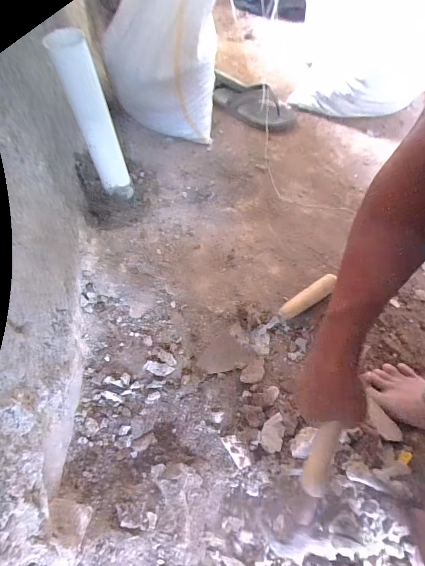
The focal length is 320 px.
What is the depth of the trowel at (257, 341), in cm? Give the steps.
Opposite edges: (198, 365), (333, 289)
True size ≈ 29.5 cm
Apparent size = √((333 - 198)² + (365 - 289)²) = 155 px
Distance from the camera = focal length · true size / apparent size = 320 · 29.5 / 155 = 60.9 cm
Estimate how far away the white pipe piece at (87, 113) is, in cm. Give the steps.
Opposite edges: (59, 28), (130, 197)
True size ≈ 33.8 cm
Apparent size = √((130 - 59)² + (197 - 28)²) = 183 px
Distance from the camera = focal length · true size / apparent size = 320 · 33.8 / 183 = 59.1 cm
